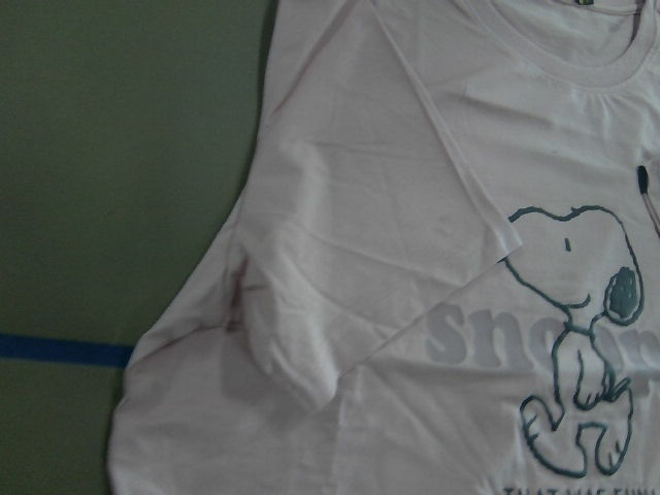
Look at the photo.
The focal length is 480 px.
<question>How far does the surface at (172, 15) lie from the point of view of this shot? Tell me briefly.</question>
<answer>10.0 inches from the camera.</answer>
<question>How far does the surface at (327, 393) lie from the point of view of this shot? Tell me briefly.</question>
<answer>8.8 inches from the camera.</answer>
<question>How far does the surface at (32, 452) lie from the point of view of this shot? Tell me briefly.</question>
<answer>7.8 inches from the camera.</answer>
<question>How far does the surface at (394, 375) lie from the point of view of this shot? Tell me briefly.</question>
<answer>9.9 inches from the camera.</answer>
<question>How far does the surface at (384, 305) lie from the point of view of this shot? Tell me briefly.</question>
<answer>10.1 inches from the camera.</answer>
<question>How far does the surface at (443, 207) lie from the point of view of this shot? Tell me briefly.</question>
<answer>11.1 inches from the camera.</answer>
<question>I want to know how far the surface at (279, 360) is from the camera. Tell me briefly.</question>
<answer>Approximately 8.6 inches.</answer>
<question>Please compute the straight-line distance between the surface at (384, 305) and the surface at (394, 375). Tell me briefly.</question>
<answer>I get 1.4 inches.</answer>
